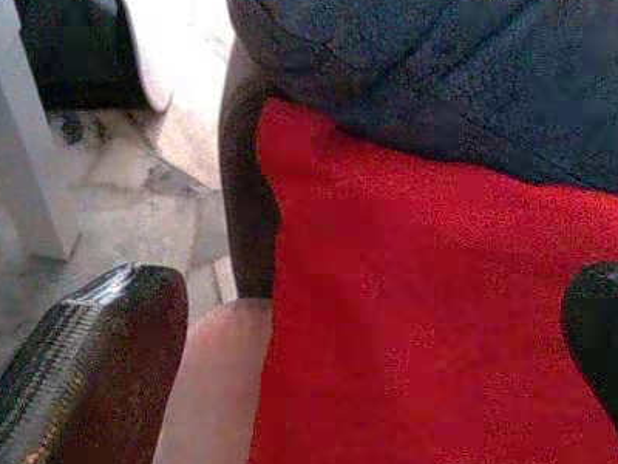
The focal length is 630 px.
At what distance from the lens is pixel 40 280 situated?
742mm

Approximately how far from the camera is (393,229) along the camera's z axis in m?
0.214

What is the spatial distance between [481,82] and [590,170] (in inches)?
2.11

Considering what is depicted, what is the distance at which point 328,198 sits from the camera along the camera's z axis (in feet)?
0.734

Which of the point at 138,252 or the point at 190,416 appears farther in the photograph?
the point at 138,252

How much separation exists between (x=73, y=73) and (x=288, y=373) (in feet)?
2.299

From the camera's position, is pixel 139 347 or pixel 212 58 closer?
pixel 139 347

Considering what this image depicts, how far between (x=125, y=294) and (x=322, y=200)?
0.481 feet

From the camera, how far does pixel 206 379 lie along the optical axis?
377 millimetres

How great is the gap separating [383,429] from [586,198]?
113mm

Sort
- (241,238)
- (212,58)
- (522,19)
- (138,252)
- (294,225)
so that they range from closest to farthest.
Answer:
1. (522,19)
2. (294,225)
3. (241,238)
4. (138,252)
5. (212,58)

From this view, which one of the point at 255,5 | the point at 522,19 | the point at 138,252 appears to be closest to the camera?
the point at 522,19

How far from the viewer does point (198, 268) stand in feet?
2.494

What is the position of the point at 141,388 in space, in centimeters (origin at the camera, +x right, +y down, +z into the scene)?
(-2.2, 2.1, 8.3)

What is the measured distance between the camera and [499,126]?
0.207m

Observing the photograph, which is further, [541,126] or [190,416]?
[190,416]

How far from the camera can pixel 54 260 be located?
0.754m

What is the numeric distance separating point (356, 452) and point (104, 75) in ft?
2.366

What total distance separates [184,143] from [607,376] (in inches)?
32.08

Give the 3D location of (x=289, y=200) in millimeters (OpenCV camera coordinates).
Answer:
(-7, -12, 238)

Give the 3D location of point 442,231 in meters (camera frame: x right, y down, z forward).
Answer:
(0.045, 0.000, 0.210)

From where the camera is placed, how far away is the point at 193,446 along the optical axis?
0.393 m

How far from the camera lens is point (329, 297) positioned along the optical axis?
23.4 cm
